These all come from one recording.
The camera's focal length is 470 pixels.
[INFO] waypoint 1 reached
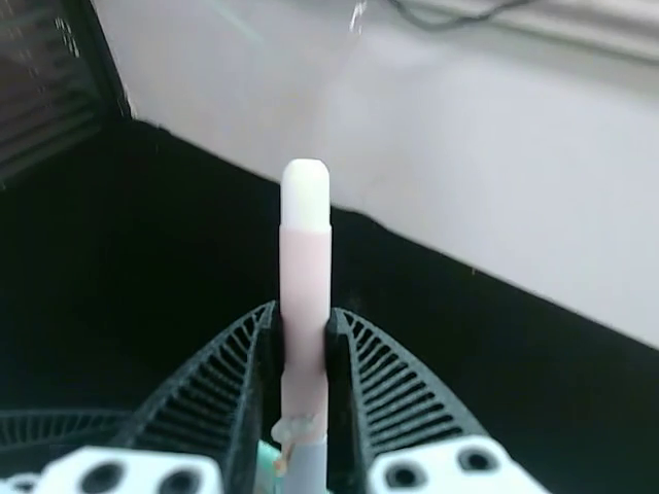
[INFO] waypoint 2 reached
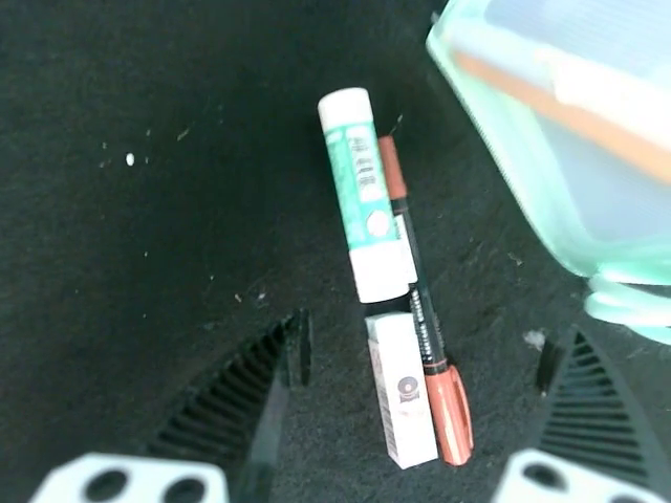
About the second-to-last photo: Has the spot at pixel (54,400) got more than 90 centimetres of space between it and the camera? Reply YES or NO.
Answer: NO
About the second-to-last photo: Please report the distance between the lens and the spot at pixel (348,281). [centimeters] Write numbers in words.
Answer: Forty-eight centimetres
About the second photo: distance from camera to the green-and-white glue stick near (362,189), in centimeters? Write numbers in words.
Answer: Eighteen centimetres
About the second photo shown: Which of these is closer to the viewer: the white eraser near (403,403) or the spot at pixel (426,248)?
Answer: The white eraser near (403,403)
